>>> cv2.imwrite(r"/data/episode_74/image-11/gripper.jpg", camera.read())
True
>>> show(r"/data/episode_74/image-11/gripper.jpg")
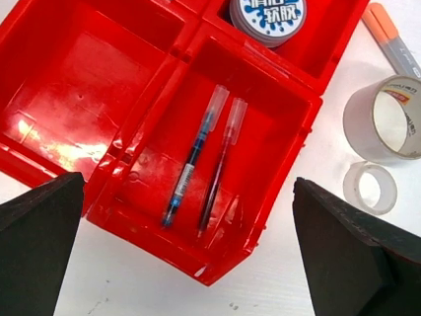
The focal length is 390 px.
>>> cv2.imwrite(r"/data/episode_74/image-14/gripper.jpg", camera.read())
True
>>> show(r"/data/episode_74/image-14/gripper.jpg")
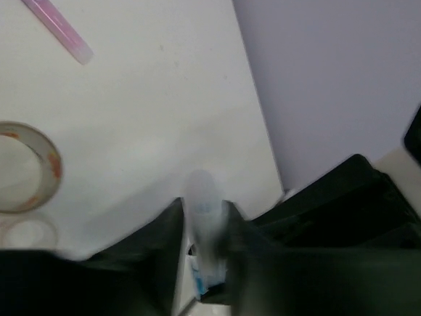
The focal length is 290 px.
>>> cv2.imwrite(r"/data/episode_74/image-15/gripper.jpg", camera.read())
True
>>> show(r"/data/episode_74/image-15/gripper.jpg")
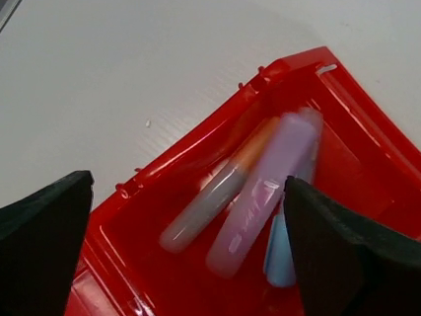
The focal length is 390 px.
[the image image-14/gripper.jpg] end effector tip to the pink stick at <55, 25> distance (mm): 320
